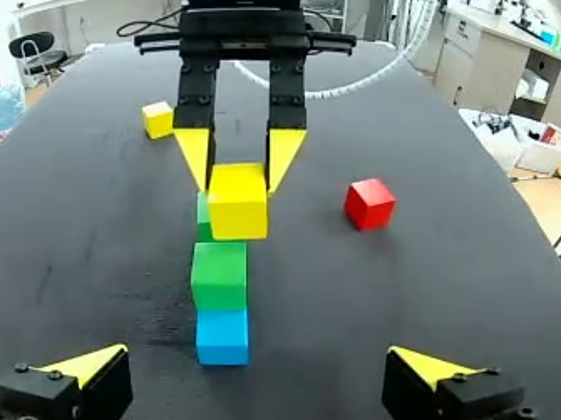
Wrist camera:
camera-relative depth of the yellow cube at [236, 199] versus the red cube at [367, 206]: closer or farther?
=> closer
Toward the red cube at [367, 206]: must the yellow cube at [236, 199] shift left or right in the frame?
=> right
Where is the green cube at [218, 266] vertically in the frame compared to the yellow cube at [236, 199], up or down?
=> down
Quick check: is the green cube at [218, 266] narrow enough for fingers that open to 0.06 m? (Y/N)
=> Y
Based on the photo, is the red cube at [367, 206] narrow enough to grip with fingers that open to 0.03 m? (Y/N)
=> N
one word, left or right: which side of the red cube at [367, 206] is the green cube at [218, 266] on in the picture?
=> left
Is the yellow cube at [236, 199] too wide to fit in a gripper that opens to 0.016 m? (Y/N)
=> Y
